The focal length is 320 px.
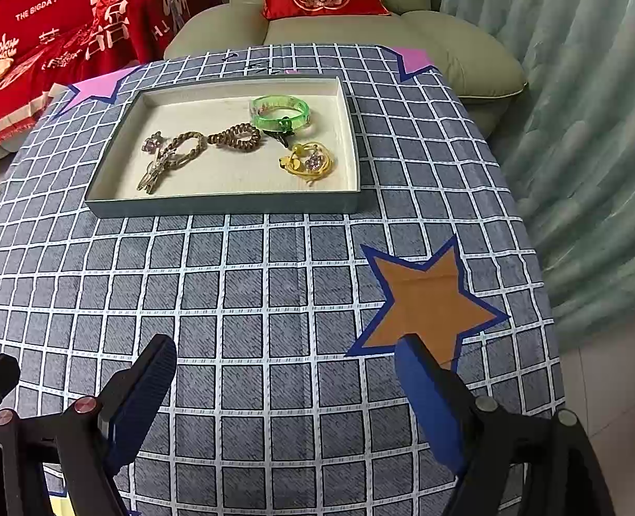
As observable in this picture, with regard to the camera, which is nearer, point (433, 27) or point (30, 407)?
point (30, 407)

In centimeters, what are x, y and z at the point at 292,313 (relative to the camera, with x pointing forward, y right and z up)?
(26.6, -2.1, -4.6)

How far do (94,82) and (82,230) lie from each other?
393 mm

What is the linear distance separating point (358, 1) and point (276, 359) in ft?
3.46

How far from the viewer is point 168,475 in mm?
194

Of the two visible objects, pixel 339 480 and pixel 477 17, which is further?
pixel 477 17

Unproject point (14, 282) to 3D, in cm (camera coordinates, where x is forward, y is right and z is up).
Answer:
(25.4, -36.1, -3.1)

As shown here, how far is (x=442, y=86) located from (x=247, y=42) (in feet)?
1.61

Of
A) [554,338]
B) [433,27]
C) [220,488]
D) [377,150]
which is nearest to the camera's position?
[220,488]

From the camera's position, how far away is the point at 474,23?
0.83 meters

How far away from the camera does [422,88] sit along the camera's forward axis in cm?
43.6

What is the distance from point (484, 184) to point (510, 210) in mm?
45

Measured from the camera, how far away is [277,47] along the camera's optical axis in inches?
18.84

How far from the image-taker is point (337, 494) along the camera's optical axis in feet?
0.65

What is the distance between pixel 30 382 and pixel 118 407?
0.29 metres

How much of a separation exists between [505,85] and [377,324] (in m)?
0.79

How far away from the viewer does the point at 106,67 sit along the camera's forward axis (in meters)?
0.70

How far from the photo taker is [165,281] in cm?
27.2

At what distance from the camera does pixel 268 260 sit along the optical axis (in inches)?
11.27

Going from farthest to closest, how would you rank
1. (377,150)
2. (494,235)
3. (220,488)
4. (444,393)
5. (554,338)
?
(377,150) → (494,235) → (554,338) → (220,488) → (444,393)

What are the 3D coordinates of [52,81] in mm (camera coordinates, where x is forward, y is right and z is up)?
(693, -900, 623)

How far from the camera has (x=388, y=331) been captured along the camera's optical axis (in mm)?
263

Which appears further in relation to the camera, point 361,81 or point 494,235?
point 361,81
